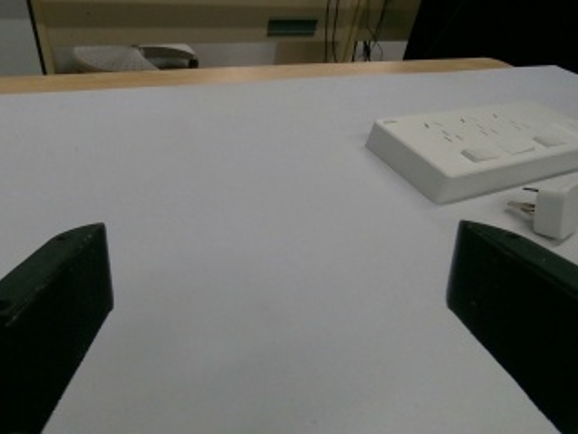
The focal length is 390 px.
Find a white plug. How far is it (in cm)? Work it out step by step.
Position in the image: (559, 207)
Edges: (547, 189), (555, 237)
Apparent size = sqrt((555 - 547)^2 + (237 - 189)^2) = 49 px
Physical size: about 3.4 cm
Distance = focal length * physical size / apparent size = 390 * 3.4 / 49 = 27.1 cm
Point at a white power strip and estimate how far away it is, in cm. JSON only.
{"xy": [492, 147], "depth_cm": 31.4}
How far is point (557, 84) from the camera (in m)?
0.536
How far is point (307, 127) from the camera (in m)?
0.362
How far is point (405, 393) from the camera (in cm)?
17.4
